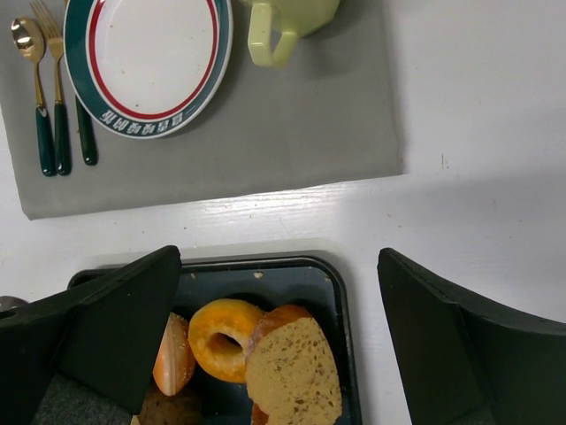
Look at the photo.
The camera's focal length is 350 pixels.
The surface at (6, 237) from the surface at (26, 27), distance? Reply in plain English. I'd say 27.1 cm.
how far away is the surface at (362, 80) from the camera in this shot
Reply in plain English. About 30.3 cm from the camera.
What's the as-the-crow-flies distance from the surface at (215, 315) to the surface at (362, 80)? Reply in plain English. Around 26.0 cm, point to point.
